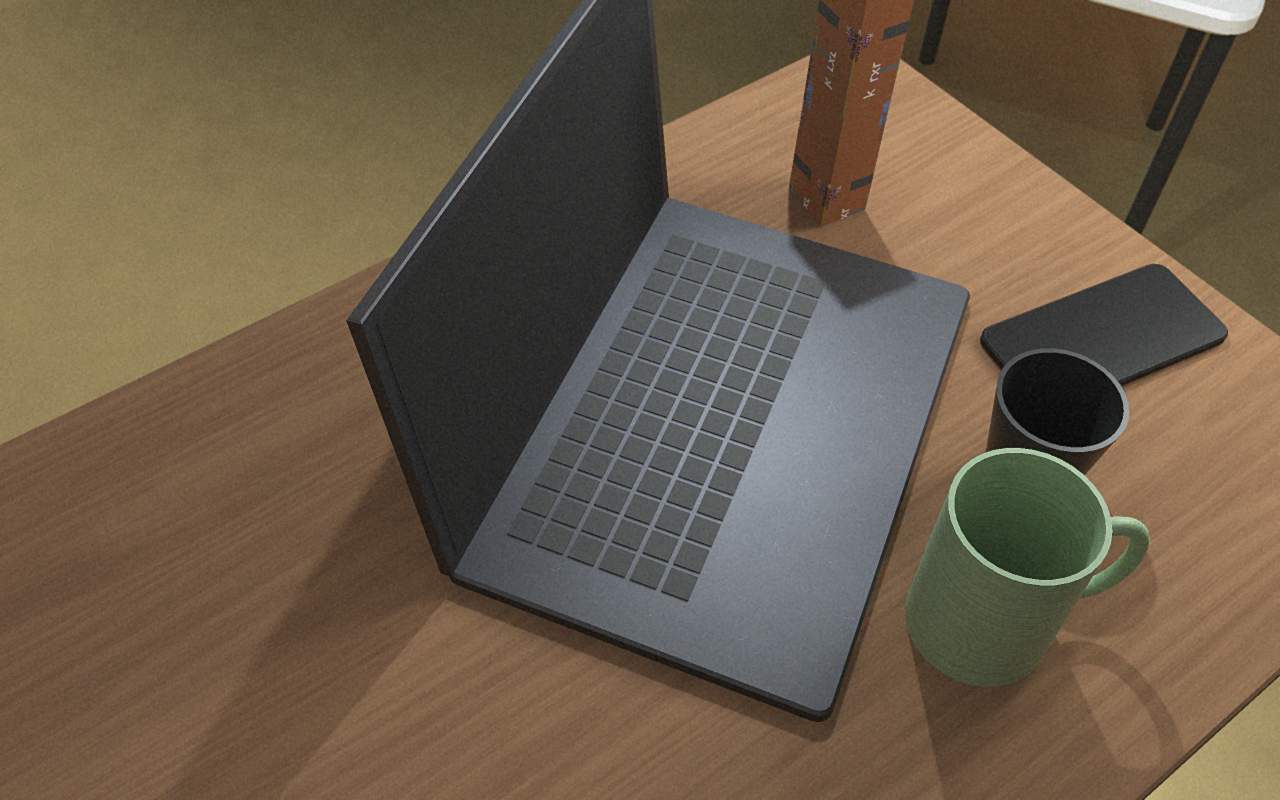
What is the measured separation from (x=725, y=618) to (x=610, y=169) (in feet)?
0.933

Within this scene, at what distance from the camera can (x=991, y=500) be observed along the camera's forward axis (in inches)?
26.96

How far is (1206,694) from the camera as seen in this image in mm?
692

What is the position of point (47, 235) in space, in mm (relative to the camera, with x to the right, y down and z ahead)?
(-851, -236, 1820)

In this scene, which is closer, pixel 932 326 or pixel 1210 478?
pixel 1210 478

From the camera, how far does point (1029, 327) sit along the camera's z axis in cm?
84.1

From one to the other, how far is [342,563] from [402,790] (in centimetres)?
14.1

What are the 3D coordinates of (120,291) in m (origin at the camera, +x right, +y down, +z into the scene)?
(-0.721, -0.150, 1.758)

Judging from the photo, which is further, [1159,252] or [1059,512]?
[1159,252]

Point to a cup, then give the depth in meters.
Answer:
(1058, 407), 0.762 meters

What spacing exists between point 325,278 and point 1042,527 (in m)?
1.304

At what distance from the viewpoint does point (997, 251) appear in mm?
895

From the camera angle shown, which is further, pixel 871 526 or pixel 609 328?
pixel 609 328

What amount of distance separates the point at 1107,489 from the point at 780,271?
252 mm

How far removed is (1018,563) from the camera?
71.9 cm

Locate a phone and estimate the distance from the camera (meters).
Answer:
(1115, 325), 0.844 meters

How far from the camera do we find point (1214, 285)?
1.825 meters

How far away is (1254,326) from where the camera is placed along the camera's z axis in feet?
2.816

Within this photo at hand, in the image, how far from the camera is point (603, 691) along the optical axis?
0.682 metres
